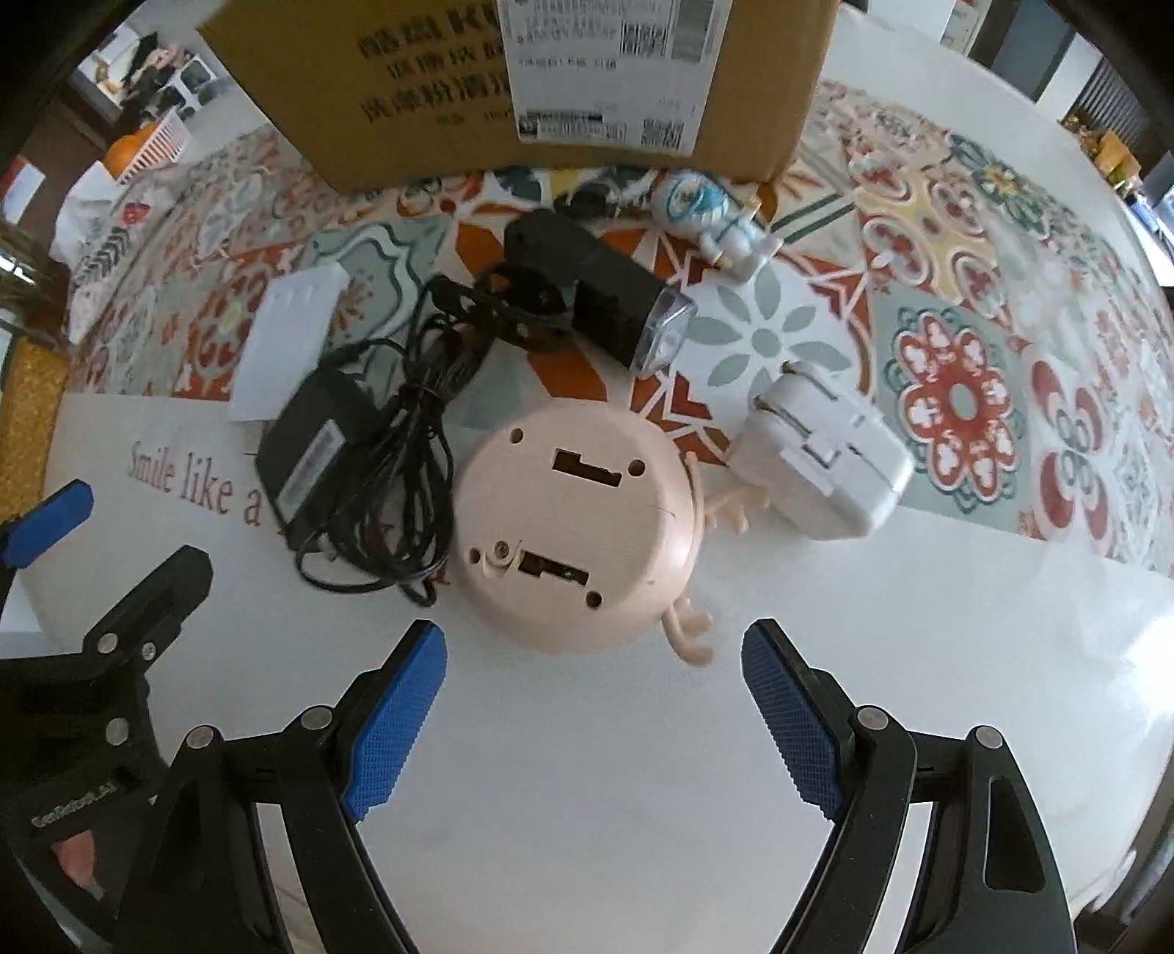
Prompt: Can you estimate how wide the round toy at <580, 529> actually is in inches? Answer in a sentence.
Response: To grasp the round toy at <580, 529>, the gripper must open about 2.6 in.

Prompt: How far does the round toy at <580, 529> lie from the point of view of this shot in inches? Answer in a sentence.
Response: The depth at the round toy at <580, 529> is 4.3 in.

